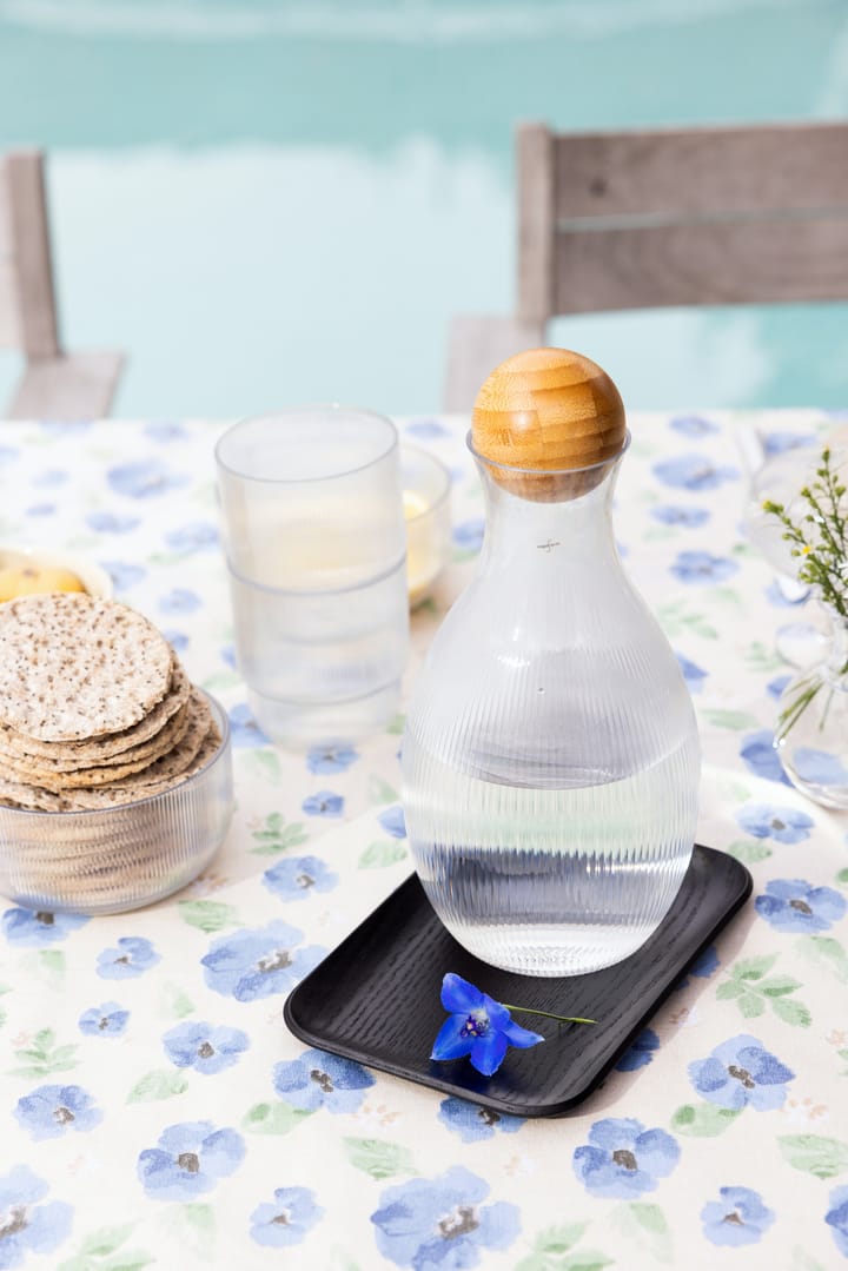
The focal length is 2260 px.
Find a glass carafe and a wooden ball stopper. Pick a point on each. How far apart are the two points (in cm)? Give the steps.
Glass carafe: pixel (550, 710), depth ~ 97.2 cm
Wooden ball stopper: pixel (548, 422), depth ~ 91.6 cm
Offset across the image ~ 11.9 cm
Depth offset = 97.2 - 91.6 = 5.6 cm
Distance = sqrt(offset across the image**2 + depth offset**2) = sqrt(11.9**2 + 5.6**2) = 13.2 cm
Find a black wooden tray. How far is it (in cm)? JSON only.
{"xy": [544, 1076], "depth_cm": 98.1}
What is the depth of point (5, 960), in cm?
107.3
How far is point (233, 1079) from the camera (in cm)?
100.0
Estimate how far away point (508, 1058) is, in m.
0.992
